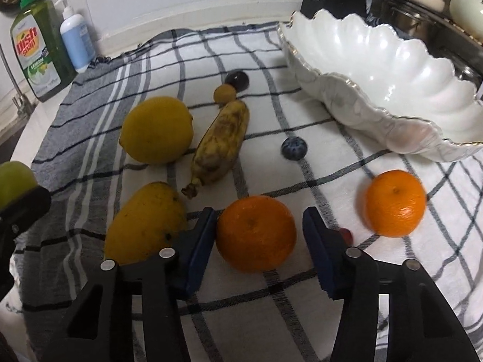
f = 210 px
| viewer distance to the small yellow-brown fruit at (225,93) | 20.4 centimeters |
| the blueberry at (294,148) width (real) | 2.1 centimeters |
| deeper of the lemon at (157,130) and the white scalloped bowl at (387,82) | the white scalloped bowl |
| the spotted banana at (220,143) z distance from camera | 15.1 centimeters |
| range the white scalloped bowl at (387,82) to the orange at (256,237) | 27.9 centimeters |
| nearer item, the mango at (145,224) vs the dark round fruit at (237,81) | the mango |
